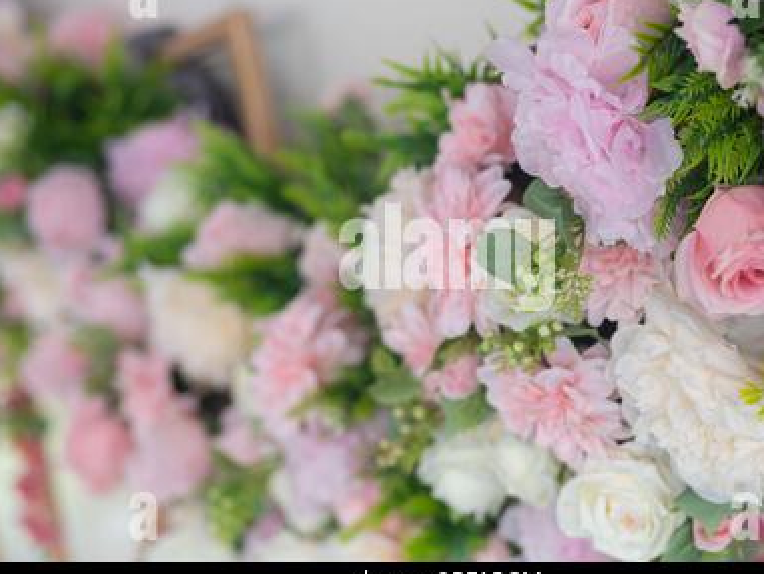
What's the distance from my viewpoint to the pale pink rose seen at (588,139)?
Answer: 71.9 cm, roughly.
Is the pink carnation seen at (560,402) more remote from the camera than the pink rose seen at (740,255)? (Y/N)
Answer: Y
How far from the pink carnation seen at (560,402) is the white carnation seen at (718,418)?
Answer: Straight line: 10.1 cm.
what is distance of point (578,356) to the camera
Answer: Approximately 82.3 cm.
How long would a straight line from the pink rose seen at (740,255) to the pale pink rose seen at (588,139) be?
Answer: Just about 9.2 cm.
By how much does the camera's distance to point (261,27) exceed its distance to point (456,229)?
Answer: 40.0 cm more distance.
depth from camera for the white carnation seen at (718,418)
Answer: 75.9 cm.
